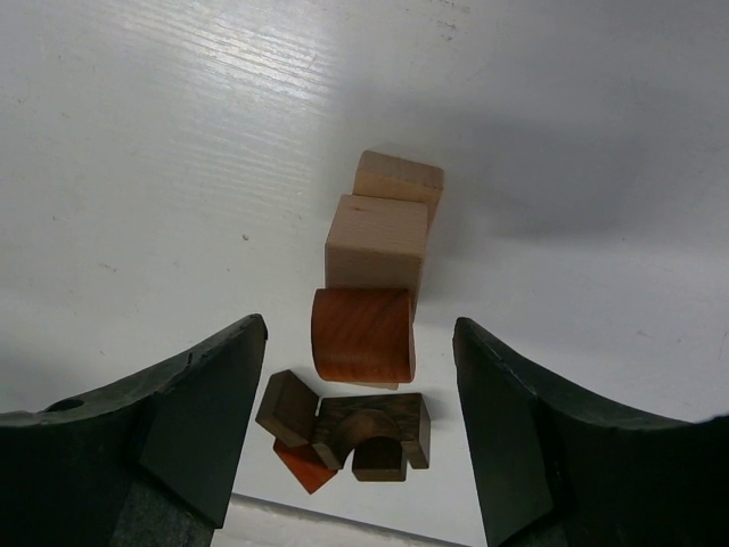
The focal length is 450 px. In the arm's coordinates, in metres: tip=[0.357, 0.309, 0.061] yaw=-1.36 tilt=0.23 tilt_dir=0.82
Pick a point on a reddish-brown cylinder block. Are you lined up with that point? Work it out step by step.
Reddish-brown cylinder block: pixel (360, 325)
Spot straight below the gripper: (357, 326)
Gap right in the picture ≈ 0.003 m
Gap up in the picture ≈ 0.012 m
Picture right, in the arm's axes = (cos(yaw), sin(yaw)) = (cos(-1.36), sin(-1.36)) = (0.209, -0.978)
Picture up, in the arm's axes = (-sin(yaw), cos(yaw)) = (0.978, 0.209)
Move = gap right × picture right + gap up × picture up = 0.003 × (0.209, -0.978) + 0.012 × (0.978, 0.209) = (0.012, 0.000) m
New position = tip + move = (0.357, 0.309) + (0.012, 0.000) = (0.369, 0.309) m
Distance to move = √(0.012² + 0.000²) = 0.012 m
Lined up (within 0.02 m)? 0.012 < 0.02, so yes
